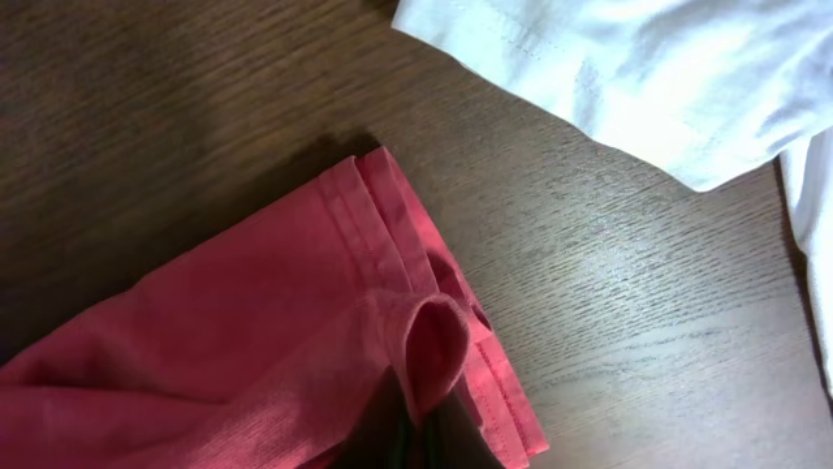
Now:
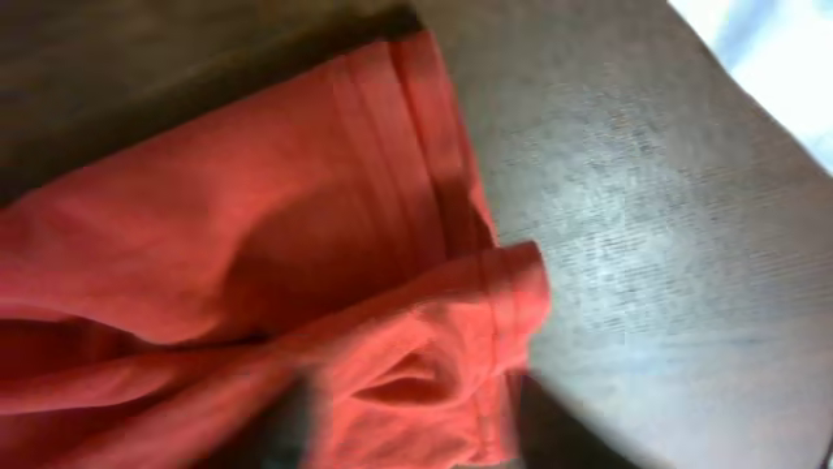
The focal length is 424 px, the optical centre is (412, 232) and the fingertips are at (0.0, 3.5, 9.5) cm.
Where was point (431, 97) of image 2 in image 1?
[386, 187]
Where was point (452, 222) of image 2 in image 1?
[415, 270]
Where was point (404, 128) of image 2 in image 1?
[371, 211]
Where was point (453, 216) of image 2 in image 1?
[415, 266]
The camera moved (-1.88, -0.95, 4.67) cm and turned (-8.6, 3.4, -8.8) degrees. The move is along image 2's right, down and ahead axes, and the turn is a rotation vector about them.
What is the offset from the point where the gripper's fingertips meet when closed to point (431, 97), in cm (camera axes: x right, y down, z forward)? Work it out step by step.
Same point in image 1: (386, 187)
Lens distortion: small
Without the rotation = (386, 187) rotated by (8.6, -3.4, 8.8) degrees = (372, 115)
Shift in x = 372 − 431 = -59 px
Pixels from centre = 372 − 412 = -40 px
Depth = (focal length × move right − pixels from centre × move ahead) ÷ shift = (424 × (-1.88) − (-40) × 4.67) ÷ (-59) = (-797.12 − (-186.8)) ÷ (-59) = -610.32 ÷ (-59) = 10.3 cm
Right of the camera = (x − centre x) × depth ÷ focal length = (431 − 412) × 10.3 ÷ 424 = 0.5 cm
Down from the camera = (y − centre y) × depth ÷ focal length = (97 − 232) × 10.3 ÷ 424 = -3.3 cm
Offset = (right, down, depth) − fingertips = (0.5, -3.3, 10.3) − (0.0, 3.5, 9.5) = (0.5, -6.8, 0.8) cm
Is that point where the fingertips would close? no
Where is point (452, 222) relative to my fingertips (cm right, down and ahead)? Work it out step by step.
Same point in image 1: (415, 270)
Lens distortion: small
Without the rotation = (415, 270) rotated by (8.6, -3.4, 8.8) degrees = (389, 205)
Shift in x = 389 − 452 = -63 px
Pixels from centre = 389 − 412 = -23 px
Depth = (focal length × move right − pixels from centre × move ahead) ÷ shift = (424 × (-1.88) − (-23) × 4.67) ÷ (-63) = (-797.12 − (-107.41)) ÷ (-63) = -689.71 ÷ (-63) = 10.9 cm
Right of the camera = (x − centre x) × depth ÷ focal length = (452 − 412) × 10.9 ÷ 424 = 1.0 cm
Down from the camera = (y − centre y) × depth ÷ focal length = (222 − 232) × 10.9 ÷ 424 = -0.3 cm
Offset = (right, down, depth) − fingertips = (1.0, -0.3, 10.9) − (0.0, 3.5, 9.5) = (1.0, -3.8, 1.4) cm
Is that point where the fingertips would close? no
